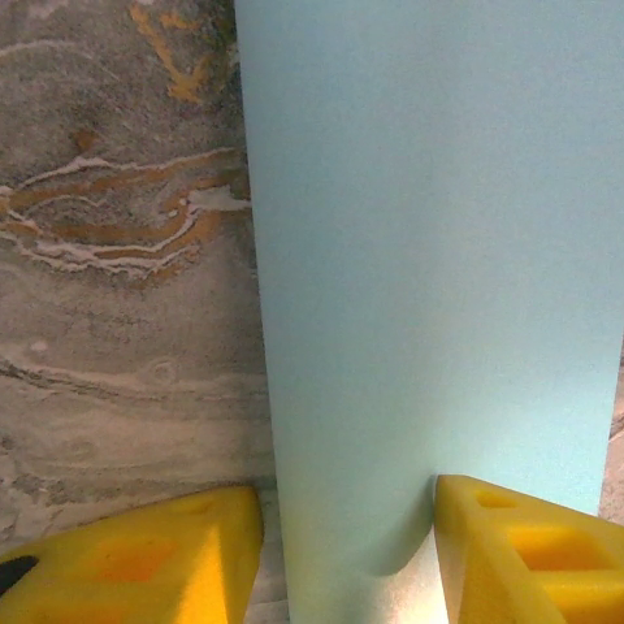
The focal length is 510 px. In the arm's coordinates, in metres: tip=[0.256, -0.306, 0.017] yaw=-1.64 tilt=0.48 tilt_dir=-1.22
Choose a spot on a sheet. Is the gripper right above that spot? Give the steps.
Sheet: pixel (442, 260)
Going straight down, the gripper lands at: (336, 501)
Gap right in the picture ≈ 0.021 m
Gap up in the picture ≈ 0.044 m
Picture right, in the arm's axes = (cos(yaw), sin(yaw)) = (cos(-1.64), sin(-1.64)) = (-0.069, -0.998)
Picture up, in the arm's axes = (-sin(yaw), cos(yaw)) = (0.998, -0.069)
Move = gap right * picture right + gap up * picture up = 0.021 * (-0.069, -0.998) + 0.044 * (0.998, -0.069) = (0.042, -0.024) m
Goal = tip + move = (0.256, -0.306) + (0.042, -0.024) = (0.298, -0.330) m
Length of the move = sqrt(0.042^2 + (-0.024)^2) = 0.048 m
Lined up (within 0.02 m)? 0.048 >= 0.02, so no
